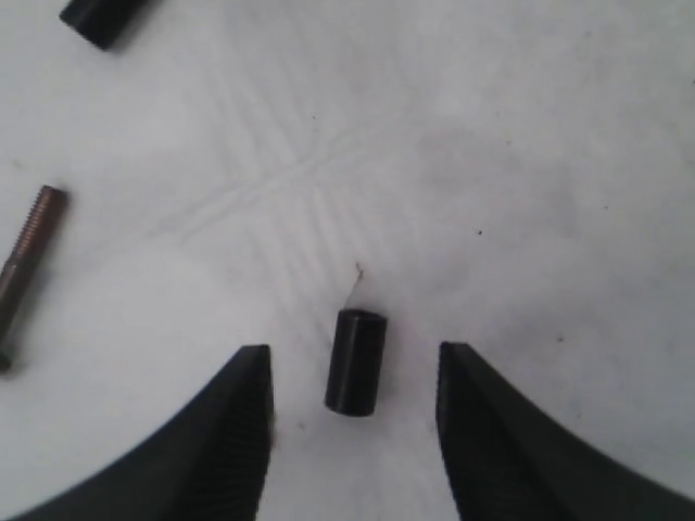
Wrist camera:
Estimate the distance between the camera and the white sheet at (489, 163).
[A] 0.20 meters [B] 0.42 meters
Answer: A
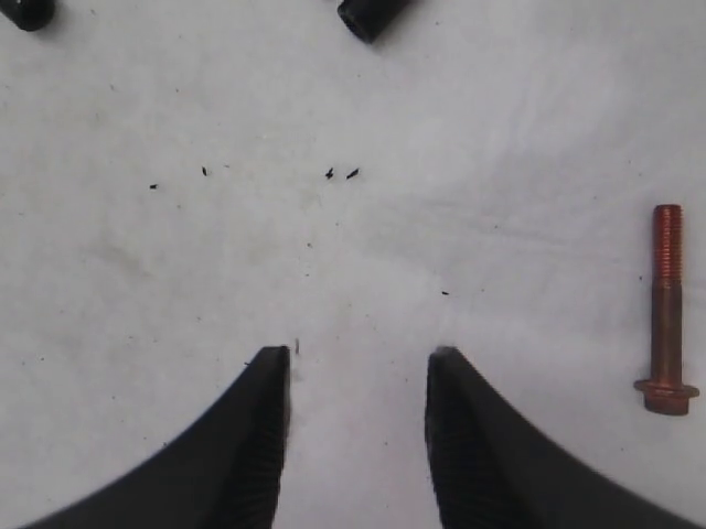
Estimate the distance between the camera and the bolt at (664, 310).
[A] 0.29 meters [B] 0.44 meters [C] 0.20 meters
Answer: C
